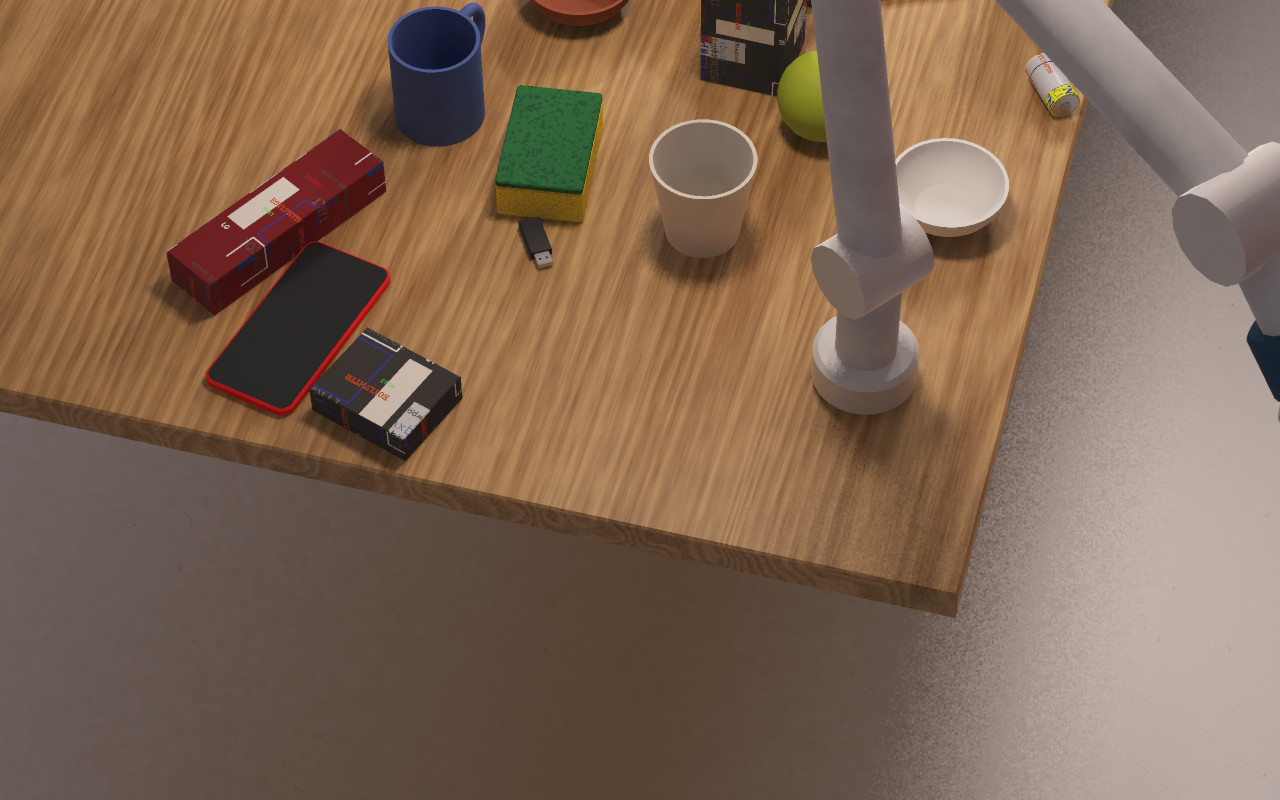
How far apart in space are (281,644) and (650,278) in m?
0.716

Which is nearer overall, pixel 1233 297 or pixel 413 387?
pixel 413 387

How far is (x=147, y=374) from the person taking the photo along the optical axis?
8.042 feet

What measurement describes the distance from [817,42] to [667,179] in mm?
342

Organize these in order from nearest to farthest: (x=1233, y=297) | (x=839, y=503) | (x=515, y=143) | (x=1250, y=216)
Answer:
1. (x=1250, y=216)
2. (x=839, y=503)
3. (x=515, y=143)
4. (x=1233, y=297)

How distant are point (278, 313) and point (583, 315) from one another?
235 millimetres

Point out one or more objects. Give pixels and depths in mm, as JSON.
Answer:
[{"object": "phone", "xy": [298, 328], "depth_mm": 2467}, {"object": "mug", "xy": [438, 74], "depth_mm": 2531}]

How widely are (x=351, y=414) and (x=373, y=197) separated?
23.4 cm

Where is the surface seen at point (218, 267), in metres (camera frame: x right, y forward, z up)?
(-0.323, 2.469, 0.102)

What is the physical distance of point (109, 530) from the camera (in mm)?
3126

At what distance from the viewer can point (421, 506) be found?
10.305 feet

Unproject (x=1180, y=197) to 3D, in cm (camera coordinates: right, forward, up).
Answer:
(31.4, 186.9, 11.8)

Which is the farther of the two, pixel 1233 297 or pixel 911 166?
pixel 1233 297

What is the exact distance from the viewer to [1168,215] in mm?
3368

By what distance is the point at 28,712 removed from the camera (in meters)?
2.996

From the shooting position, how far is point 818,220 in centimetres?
254.3

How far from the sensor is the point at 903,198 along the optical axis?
2541 millimetres

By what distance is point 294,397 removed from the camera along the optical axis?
2.425 meters
